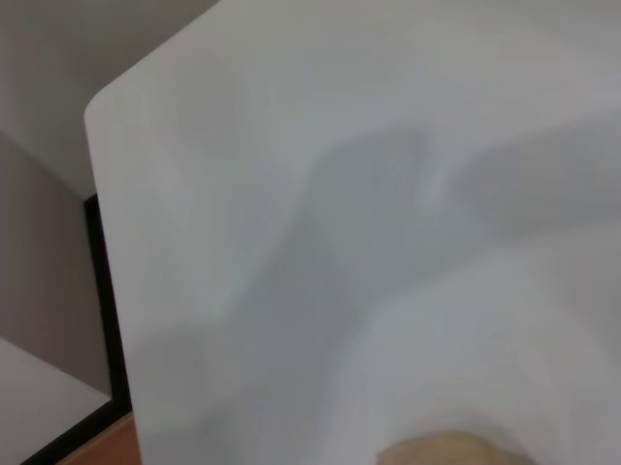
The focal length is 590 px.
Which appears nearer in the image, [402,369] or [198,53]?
[402,369]

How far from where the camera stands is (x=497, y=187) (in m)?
0.292

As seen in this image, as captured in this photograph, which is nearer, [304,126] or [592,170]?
[592,170]

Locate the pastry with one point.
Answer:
(451, 450)

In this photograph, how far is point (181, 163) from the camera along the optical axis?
43.1cm

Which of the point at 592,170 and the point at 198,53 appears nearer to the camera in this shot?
the point at 592,170

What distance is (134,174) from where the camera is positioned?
0.450 meters

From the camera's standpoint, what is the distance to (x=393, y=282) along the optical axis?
288mm

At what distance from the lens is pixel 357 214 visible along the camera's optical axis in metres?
0.325

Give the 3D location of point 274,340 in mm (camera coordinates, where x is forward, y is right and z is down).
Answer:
(300, -22, 55)

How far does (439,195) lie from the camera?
30.7 cm

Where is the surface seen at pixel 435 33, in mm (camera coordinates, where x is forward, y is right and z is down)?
(385, 77, -131)

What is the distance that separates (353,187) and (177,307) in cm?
12.5

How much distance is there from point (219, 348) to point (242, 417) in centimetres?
4.1

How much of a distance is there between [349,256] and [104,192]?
0.238 metres

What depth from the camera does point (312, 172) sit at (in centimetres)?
36.1

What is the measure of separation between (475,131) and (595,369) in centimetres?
14.5

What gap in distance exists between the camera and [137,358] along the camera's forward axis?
0.338 m
